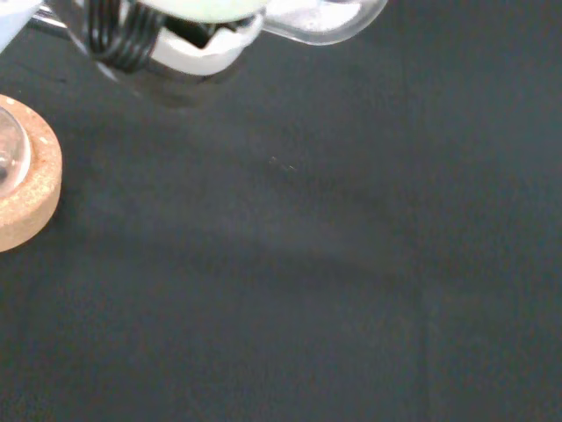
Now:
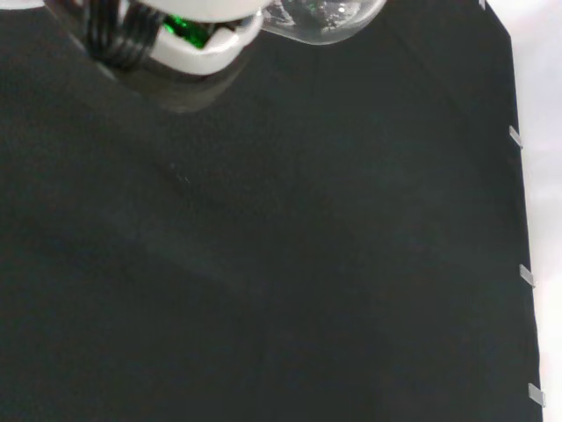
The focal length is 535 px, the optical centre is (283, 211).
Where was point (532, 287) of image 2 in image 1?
out of view
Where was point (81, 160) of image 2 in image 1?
[187, 178]
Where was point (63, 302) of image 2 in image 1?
[205, 310]
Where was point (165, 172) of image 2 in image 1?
[269, 167]
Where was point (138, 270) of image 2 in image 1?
[267, 265]
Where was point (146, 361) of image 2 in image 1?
[300, 350]
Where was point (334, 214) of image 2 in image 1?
[467, 159]
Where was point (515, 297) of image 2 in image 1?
out of view
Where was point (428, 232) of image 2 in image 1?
out of view
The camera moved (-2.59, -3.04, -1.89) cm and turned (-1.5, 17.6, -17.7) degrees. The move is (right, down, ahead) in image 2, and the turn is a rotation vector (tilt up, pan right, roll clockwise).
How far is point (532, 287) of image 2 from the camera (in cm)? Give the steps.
Match in image 1: out of view, so can't triangulate
Estimated depth: about 78.3 cm
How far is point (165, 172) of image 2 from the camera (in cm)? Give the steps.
Match in image 1: (269, 167)
Lens distortion: small
With the camera's turn undone = (269, 167) rotated by (1.5, -17.6, 17.7) degrees = (118, 122)
Disparity in y = 122 - 172 = -50 px
Pixels from centre = 122 - 211 = -89 px
Depth = (focal length * move down - pixels from centre * move ahead) / disparity = (535 * (-3.04) - (-89) * (-1.89)) / (-50) = (-1626.4 - 168.21) / (-50) = -1794.61 / (-50) = 35.9 cm
